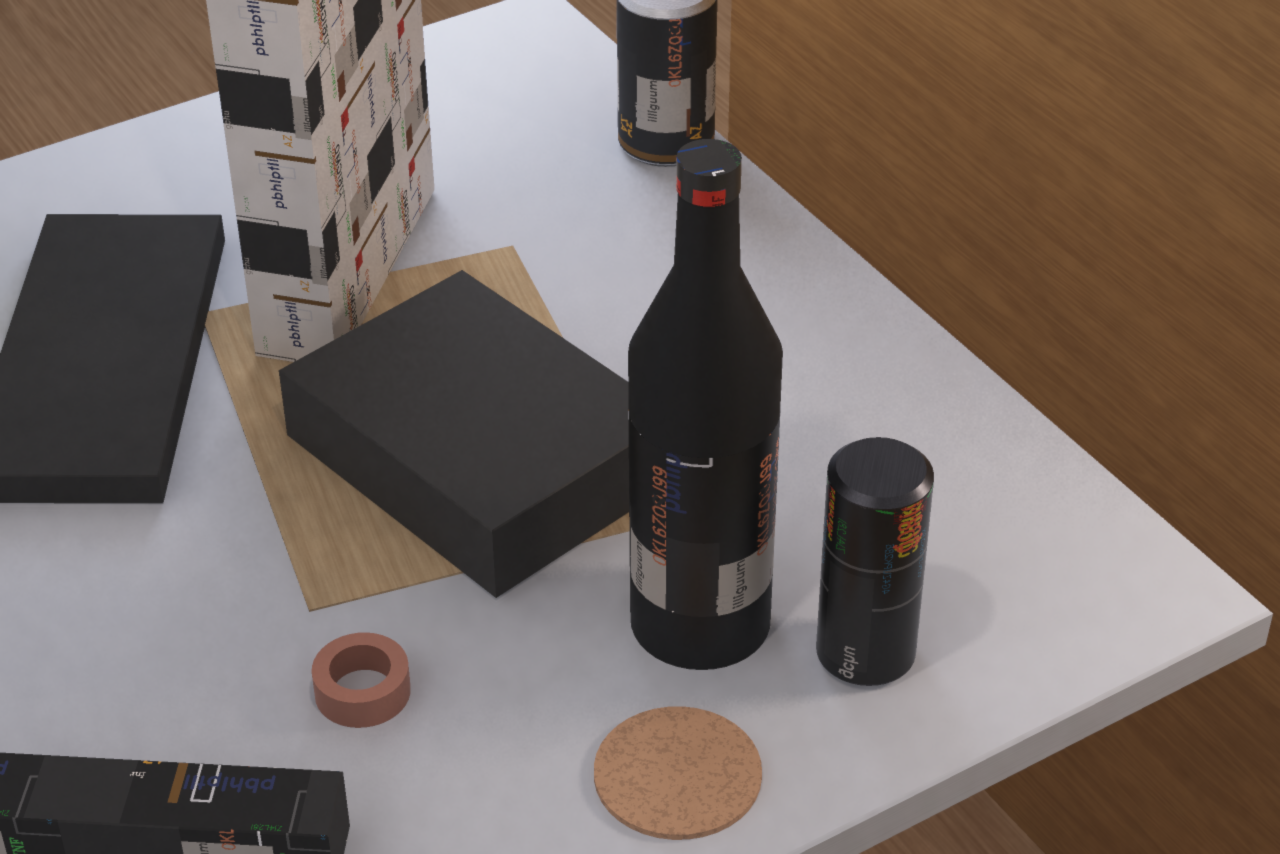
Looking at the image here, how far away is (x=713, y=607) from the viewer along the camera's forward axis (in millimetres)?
1243

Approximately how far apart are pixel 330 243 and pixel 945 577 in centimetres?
40.7

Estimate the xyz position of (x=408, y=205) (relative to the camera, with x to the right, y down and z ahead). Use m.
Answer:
(-0.149, -0.143, 1.550)

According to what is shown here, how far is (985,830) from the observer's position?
6.552 ft

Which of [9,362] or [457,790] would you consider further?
[9,362]

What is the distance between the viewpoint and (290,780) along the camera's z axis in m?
1.161

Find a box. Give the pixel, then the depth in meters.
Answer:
[469, 429], 1.340 meters

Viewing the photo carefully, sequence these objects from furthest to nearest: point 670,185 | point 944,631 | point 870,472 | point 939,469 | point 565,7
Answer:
point 565,7 > point 670,185 > point 939,469 > point 944,631 > point 870,472

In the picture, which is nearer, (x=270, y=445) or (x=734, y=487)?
(x=734, y=487)

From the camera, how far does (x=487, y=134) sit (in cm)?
165.5

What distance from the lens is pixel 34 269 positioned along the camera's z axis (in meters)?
1.504

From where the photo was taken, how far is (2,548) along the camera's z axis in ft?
4.413

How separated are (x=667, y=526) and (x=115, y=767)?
0.969ft

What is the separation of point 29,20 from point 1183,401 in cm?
183.4

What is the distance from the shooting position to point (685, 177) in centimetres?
110.0

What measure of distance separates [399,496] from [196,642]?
13.9 cm

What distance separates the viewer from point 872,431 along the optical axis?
141.8 cm

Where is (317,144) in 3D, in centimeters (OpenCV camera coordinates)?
(-18.3, -16.0, 136.1)
